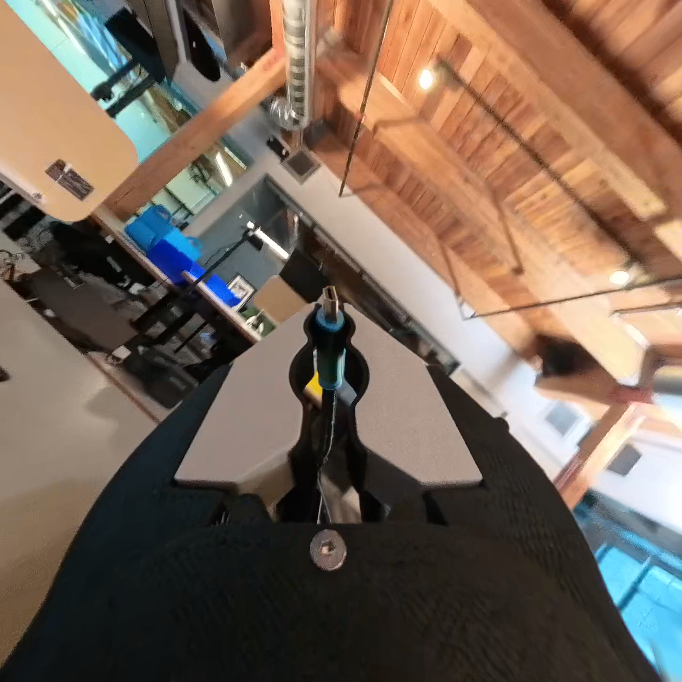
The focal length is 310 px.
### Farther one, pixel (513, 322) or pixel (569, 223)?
pixel (513, 322)

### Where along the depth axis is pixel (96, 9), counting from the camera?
approximately 3.88 m

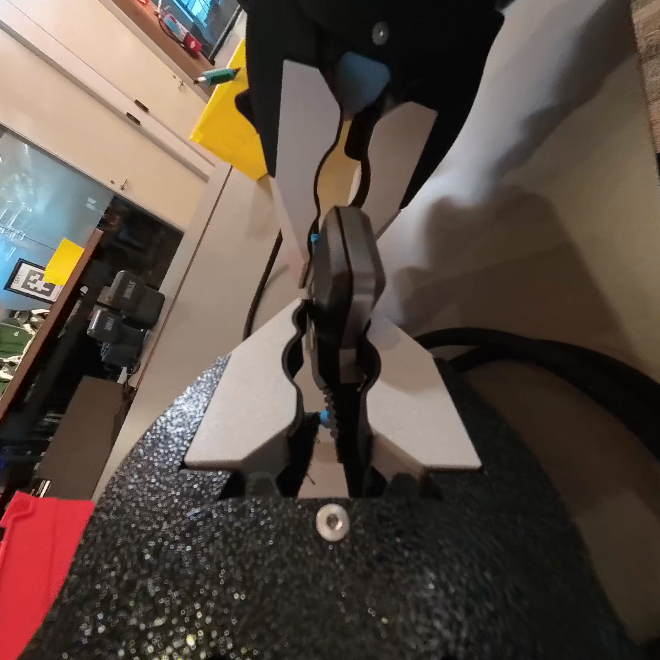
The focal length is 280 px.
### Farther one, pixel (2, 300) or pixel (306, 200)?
pixel (2, 300)

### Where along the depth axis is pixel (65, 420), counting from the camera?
approximately 0.49 m

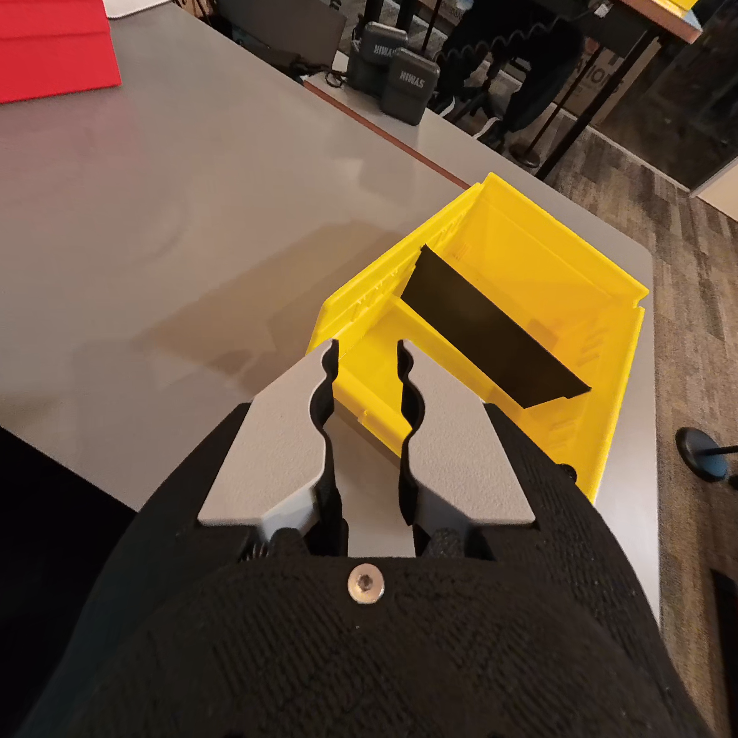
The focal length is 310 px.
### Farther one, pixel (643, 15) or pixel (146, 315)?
pixel (643, 15)

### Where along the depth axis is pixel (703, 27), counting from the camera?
approximately 2.33 m

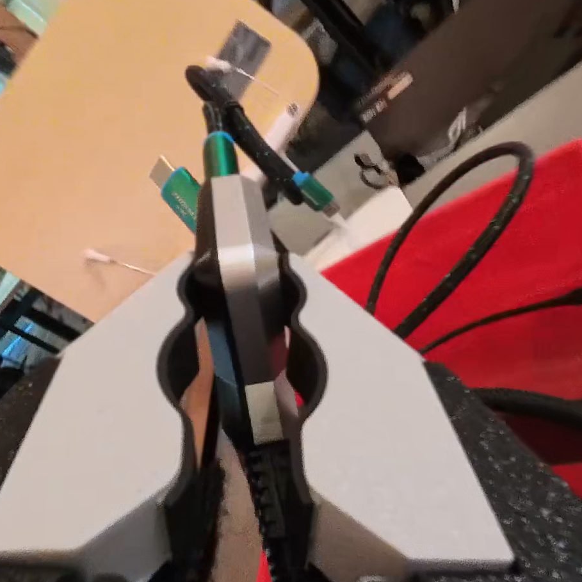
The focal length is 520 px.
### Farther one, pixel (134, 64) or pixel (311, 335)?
pixel (134, 64)

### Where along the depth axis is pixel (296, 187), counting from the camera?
approximately 0.17 m

